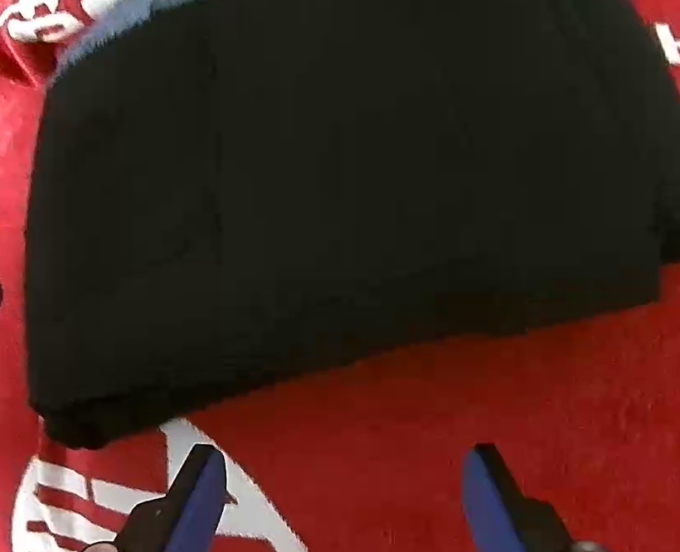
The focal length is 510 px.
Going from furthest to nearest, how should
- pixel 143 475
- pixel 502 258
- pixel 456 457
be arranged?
pixel 143 475, pixel 456 457, pixel 502 258

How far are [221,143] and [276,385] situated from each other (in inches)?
4.01

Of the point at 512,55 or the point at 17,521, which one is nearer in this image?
the point at 512,55

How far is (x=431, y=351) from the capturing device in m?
0.193

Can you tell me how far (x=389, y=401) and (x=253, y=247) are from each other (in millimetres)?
82

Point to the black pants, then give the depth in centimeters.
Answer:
(347, 160), 15.7 centimeters

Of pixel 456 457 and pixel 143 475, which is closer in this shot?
pixel 456 457

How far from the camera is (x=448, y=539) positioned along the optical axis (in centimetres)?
17.7

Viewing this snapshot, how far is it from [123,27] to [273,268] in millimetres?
153

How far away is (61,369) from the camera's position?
0.194 meters

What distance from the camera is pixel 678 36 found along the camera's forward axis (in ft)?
0.607

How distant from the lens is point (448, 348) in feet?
0.628

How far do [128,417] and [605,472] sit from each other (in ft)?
0.670

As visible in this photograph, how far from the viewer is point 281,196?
16.3cm

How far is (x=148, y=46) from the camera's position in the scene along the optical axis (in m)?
0.201

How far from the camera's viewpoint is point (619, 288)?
146 mm

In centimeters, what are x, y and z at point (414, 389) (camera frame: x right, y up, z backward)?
(2.9, -4.4, -19.3)

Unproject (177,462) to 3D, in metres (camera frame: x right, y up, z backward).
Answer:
(-0.078, -0.088, -0.225)
